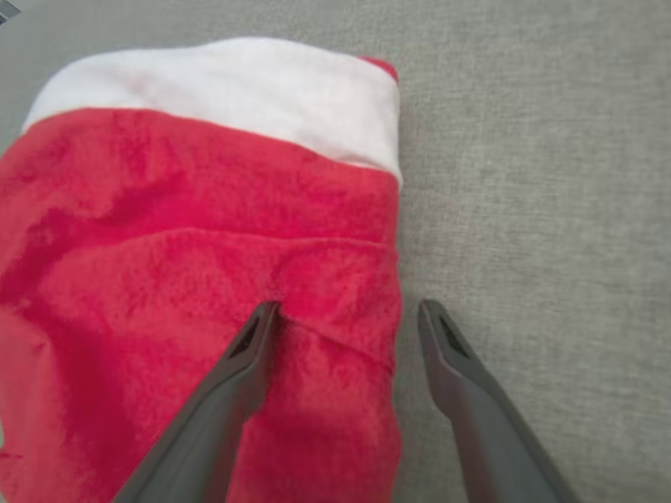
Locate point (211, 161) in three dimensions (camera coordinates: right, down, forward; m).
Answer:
(-0.042, -0.031, 0.121)

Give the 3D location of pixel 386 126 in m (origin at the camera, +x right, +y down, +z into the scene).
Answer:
(0.016, -0.040, 0.111)

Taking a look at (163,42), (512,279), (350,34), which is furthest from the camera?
(163,42)

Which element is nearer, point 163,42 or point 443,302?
point 443,302

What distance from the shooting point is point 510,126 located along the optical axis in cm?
11.8

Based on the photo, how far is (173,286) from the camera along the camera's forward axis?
0.381 feet

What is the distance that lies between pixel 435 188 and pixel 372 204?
32 mm

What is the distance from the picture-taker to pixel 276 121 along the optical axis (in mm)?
117

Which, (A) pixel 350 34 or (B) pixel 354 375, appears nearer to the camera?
(B) pixel 354 375

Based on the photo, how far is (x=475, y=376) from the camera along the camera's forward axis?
0.245ft

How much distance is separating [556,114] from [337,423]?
0.385ft

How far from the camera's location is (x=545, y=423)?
0.090 metres

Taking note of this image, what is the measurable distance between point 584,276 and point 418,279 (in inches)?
1.87

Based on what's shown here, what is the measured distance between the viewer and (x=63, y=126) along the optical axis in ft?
0.420

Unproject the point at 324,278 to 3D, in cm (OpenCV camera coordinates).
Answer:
(-0.3, 0.8, 10.0)

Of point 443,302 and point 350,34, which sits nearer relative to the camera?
point 443,302

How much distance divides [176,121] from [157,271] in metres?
0.053

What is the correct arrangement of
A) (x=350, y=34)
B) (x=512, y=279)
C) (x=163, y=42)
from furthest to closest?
(x=163, y=42), (x=350, y=34), (x=512, y=279)

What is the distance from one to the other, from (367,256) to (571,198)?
0.065 m

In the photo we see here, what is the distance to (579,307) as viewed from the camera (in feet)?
0.308

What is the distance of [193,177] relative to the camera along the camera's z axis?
4.83 inches

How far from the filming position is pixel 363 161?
10.9 centimetres

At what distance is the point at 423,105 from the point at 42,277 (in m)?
0.156
